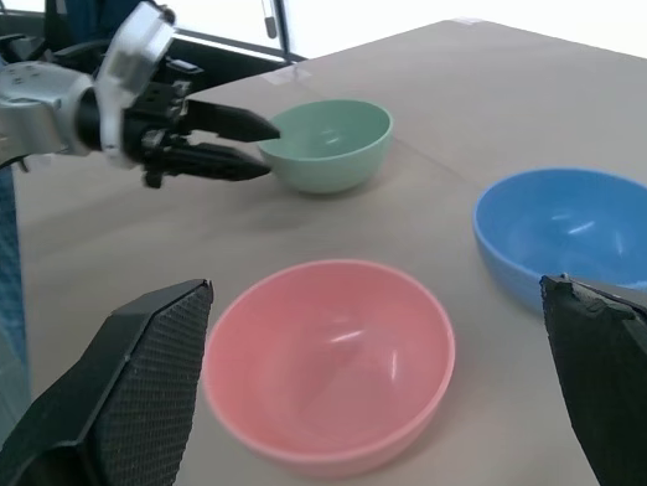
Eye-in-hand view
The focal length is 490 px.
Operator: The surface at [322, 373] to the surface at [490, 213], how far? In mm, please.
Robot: Roughly 158 mm.
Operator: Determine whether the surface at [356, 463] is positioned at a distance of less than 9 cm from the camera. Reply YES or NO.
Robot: NO
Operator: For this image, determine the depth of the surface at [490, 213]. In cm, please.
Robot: It's 33.6 cm away.
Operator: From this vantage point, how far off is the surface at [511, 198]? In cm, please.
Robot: Somewhere near 35.0 cm.
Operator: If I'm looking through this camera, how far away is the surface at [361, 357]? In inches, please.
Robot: Somewhere near 12.0 in.
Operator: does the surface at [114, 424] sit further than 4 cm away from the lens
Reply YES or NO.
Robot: YES
